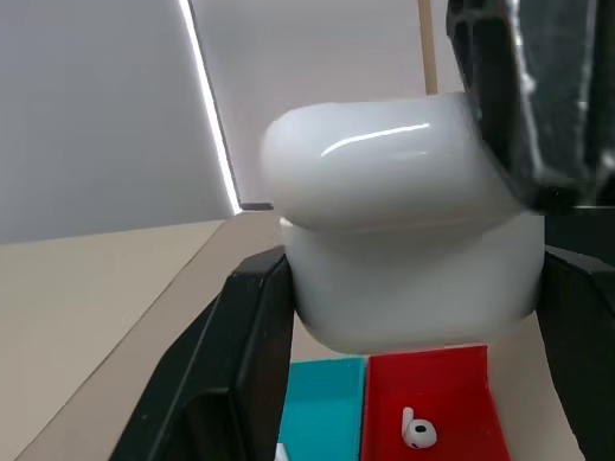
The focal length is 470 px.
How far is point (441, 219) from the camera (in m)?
0.07
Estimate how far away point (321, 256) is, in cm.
8.4
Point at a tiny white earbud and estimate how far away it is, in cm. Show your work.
Position in the image: (420, 435)
Edge pixels: (402, 427), (434, 427)
Size in the image = 434 − 402 = 32 px
Physical size ≈ 1.8 cm
Distance = focal length × physical size / size in the image = 470 × 1.8 / 32 = 26.4 cm
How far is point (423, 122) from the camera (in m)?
0.07
